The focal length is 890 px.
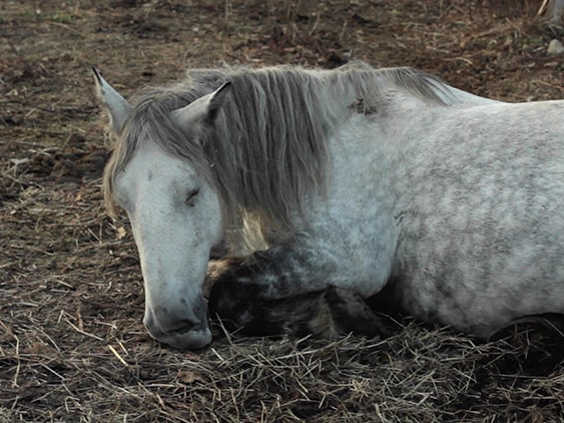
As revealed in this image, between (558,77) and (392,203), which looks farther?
(558,77)

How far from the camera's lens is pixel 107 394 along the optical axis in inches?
129

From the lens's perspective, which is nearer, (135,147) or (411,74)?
(135,147)

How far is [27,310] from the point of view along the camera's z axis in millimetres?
4023

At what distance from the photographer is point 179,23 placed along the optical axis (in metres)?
9.06

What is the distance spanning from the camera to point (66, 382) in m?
3.38

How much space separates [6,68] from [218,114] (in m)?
4.65

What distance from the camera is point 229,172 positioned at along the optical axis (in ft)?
11.7

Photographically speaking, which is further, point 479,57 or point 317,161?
point 479,57

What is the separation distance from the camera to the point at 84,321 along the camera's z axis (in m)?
3.89

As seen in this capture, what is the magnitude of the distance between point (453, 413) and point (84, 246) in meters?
2.37

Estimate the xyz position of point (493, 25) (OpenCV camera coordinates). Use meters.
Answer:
(2.01, -1.77, 8.47)

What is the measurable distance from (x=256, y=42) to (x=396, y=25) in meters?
1.56

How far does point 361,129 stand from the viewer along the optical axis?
3916 mm

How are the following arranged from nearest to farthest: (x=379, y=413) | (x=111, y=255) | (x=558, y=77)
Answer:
(x=379, y=413)
(x=111, y=255)
(x=558, y=77)

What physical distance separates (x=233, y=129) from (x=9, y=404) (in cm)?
135

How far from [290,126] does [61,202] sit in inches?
80.5

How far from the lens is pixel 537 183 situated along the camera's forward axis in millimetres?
3450

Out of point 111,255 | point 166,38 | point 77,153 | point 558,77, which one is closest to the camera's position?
point 111,255

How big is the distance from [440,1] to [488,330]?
6.46 meters

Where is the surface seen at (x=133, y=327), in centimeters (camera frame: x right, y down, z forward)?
(-63, 49, 380)

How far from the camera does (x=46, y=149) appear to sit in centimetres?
594

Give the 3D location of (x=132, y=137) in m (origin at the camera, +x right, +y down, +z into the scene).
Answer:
(-0.56, -0.28, 3.37)
